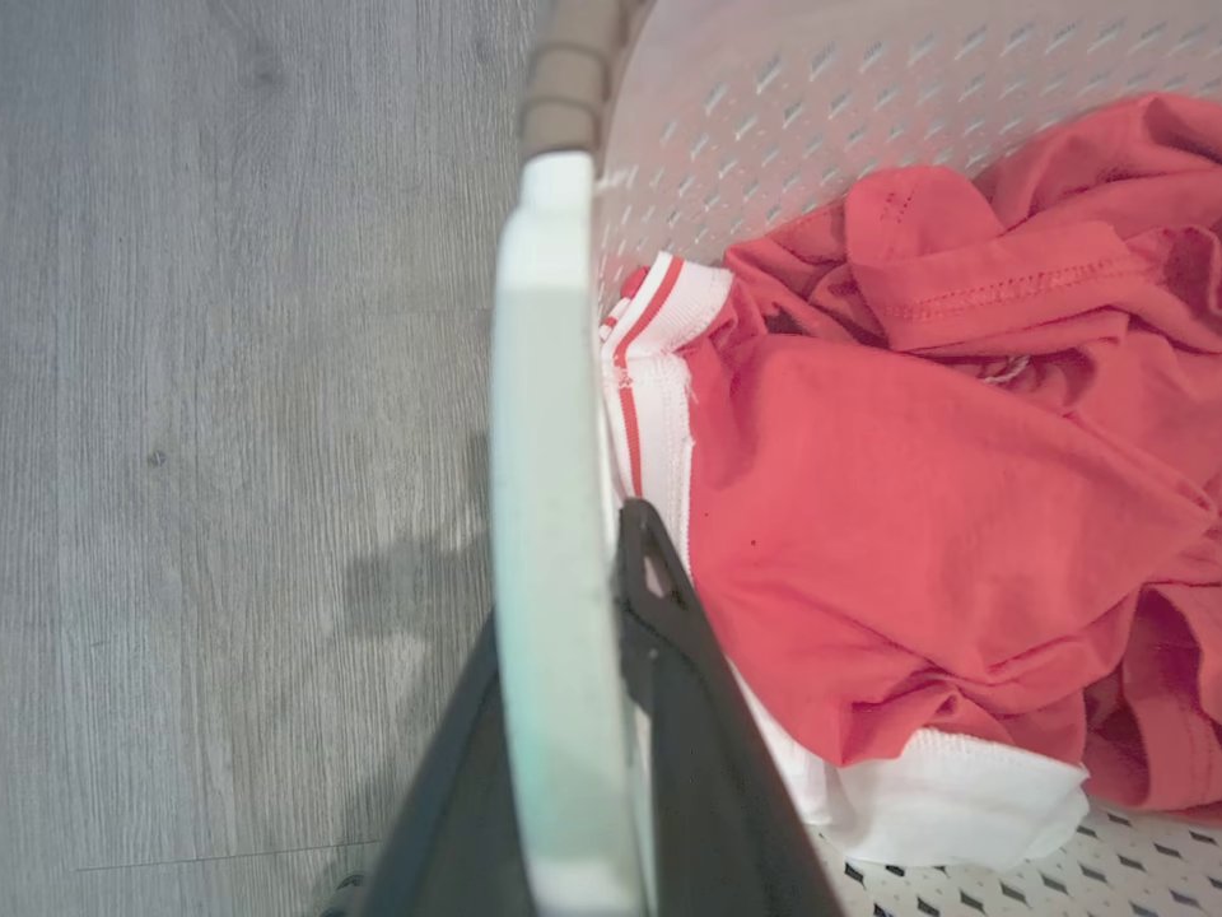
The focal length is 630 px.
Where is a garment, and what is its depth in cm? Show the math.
Location: (971, 428)
Edge pixels: (933, 773), (1044, 136)
Apparent size = sqrt((1044 - 933)^2 + (773 - 136)^2) = 647 px
Physical size: about 18.0 cm
Depth = focal length * physical size / apparent size = 630 * 18.0 / 647 = 17.5 cm
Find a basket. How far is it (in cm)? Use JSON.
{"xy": [717, 106], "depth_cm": 13.2}
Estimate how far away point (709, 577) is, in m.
0.16
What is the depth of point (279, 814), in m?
0.35
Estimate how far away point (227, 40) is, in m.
0.39
